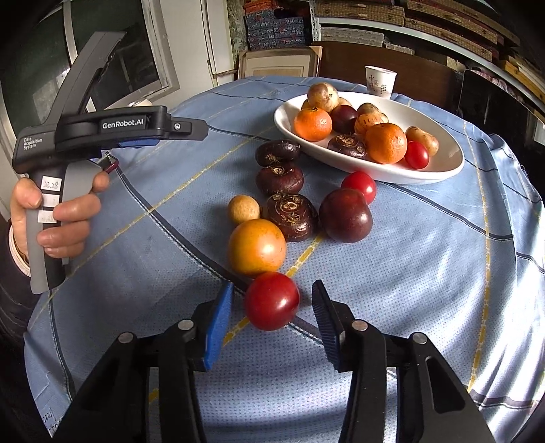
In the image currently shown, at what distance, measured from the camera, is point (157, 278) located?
0.14 metres

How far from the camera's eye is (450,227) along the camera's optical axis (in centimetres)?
14.6

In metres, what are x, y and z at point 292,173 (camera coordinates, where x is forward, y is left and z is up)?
(0.174, -0.016, 0.050)

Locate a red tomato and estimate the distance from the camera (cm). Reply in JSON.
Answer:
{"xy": [359, 182], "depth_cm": 15.5}

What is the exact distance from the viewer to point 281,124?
21.0 centimetres

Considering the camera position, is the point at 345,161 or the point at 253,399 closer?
the point at 253,399

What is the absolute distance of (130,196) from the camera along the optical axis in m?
0.22

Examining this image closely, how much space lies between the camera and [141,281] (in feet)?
0.46

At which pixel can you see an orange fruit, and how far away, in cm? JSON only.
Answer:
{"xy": [256, 247], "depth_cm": 11.8}

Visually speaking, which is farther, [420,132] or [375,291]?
[420,132]

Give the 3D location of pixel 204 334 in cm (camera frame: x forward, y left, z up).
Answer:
(7.2, 2.7, -4.0)

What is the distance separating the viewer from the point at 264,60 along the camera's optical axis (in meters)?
1.10

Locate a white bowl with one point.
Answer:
[443,170]

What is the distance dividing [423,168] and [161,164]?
0.34m

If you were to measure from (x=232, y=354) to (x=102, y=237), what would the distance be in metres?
0.20

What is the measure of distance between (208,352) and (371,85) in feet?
1.67

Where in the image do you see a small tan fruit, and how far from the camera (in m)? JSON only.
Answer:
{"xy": [243, 209], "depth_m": 0.151}

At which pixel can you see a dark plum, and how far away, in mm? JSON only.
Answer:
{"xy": [345, 215], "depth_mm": 131}

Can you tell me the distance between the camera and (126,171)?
27.2 centimetres

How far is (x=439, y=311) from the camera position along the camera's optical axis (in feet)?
0.34

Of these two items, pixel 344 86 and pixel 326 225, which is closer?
pixel 326 225

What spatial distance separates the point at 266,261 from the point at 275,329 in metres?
0.04
